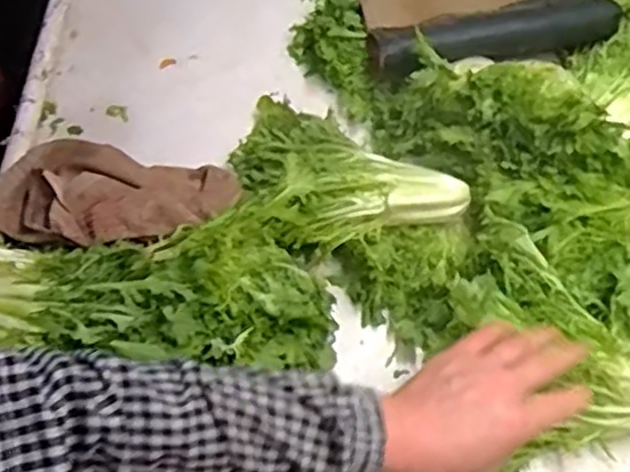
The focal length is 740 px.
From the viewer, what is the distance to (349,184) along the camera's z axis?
692 mm

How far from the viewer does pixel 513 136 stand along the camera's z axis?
0.721 meters

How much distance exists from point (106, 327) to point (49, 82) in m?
0.418

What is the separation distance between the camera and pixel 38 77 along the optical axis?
0.848 m

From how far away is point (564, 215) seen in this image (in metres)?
0.663

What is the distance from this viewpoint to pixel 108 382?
1.331 ft

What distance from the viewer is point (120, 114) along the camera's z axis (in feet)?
2.784

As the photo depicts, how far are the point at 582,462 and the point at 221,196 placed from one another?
16.03 inches

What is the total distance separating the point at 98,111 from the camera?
85.2 cm

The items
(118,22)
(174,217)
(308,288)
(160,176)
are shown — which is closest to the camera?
(308,288)

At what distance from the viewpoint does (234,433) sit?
428 mm

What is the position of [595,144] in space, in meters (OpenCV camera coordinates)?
(0.248, -0.081, 0.666)

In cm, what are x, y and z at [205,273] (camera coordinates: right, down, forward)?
(-9.7, 3.3, 64.8)

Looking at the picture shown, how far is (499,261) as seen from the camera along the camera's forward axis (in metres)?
0.630

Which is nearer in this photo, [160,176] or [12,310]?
[12,310]

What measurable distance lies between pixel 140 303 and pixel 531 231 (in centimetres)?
35.4

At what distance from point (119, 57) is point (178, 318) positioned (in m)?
0.451

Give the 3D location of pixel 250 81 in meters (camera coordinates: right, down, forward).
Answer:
(-0.076, -0.184, 0.876)

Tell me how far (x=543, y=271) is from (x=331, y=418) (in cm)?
27.3

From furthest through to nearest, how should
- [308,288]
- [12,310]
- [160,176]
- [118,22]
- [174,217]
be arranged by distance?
[118,22] → [160,176] → [174,217] → [308,288] → [12,310]

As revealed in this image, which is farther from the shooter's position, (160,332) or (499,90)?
(499,90)

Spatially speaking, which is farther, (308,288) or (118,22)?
(118,22)

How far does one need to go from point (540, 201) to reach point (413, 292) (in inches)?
5.56
